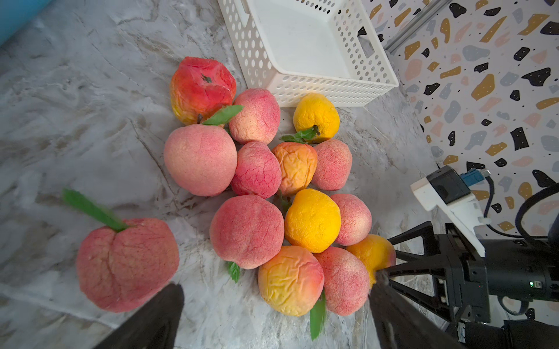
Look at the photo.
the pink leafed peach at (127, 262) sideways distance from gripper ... 10.3 cm left
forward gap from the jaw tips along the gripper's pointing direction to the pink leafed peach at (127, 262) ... 3.6 cm
